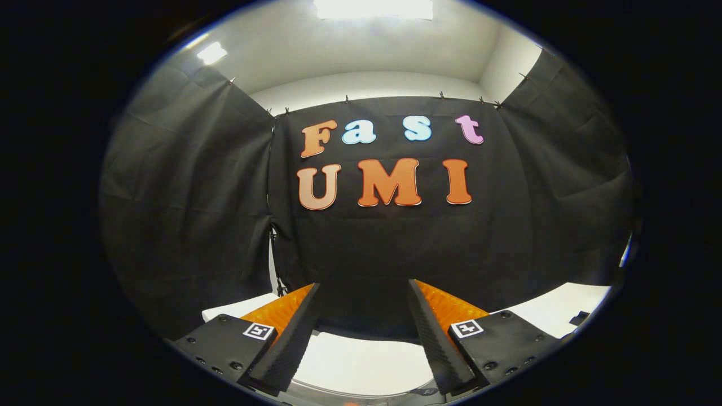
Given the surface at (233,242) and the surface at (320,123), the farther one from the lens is the surface at (320,123).
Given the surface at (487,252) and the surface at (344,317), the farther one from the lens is the surface at (344,317).
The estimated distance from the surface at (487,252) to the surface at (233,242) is 159.5 centimetres.
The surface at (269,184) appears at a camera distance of 125.4 centimetres.
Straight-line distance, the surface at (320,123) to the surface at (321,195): 67.7 centimetres.
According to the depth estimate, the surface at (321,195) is 117.9 centimetres from the camera.
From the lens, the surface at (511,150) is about 96.1 centimetres away.
